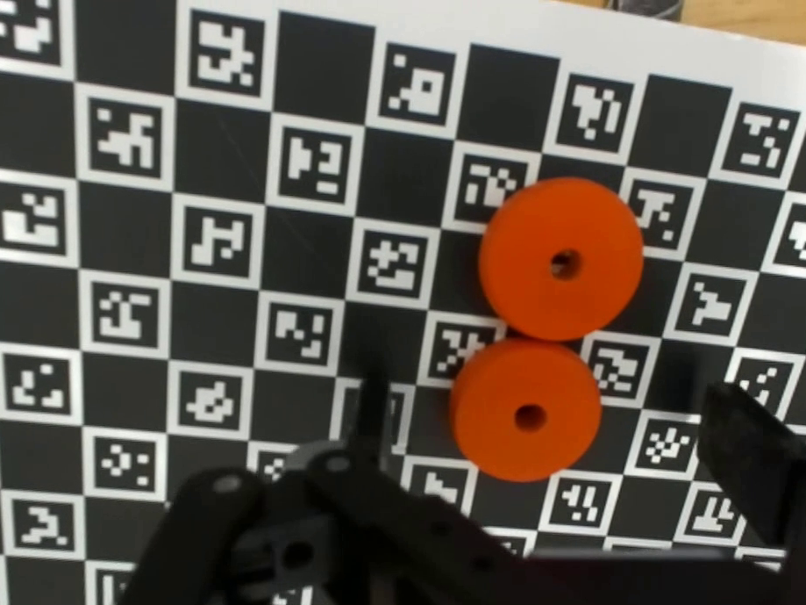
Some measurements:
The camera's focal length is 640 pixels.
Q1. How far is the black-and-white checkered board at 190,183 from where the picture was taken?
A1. 14.2 centimeters

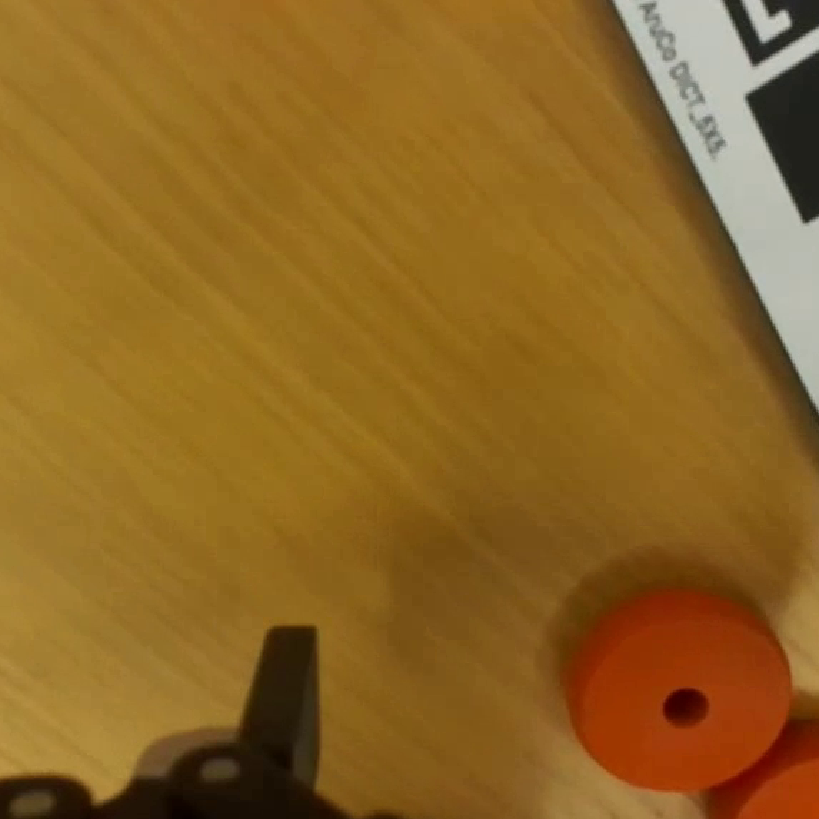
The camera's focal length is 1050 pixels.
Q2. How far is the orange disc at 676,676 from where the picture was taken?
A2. 17.2 centimeters

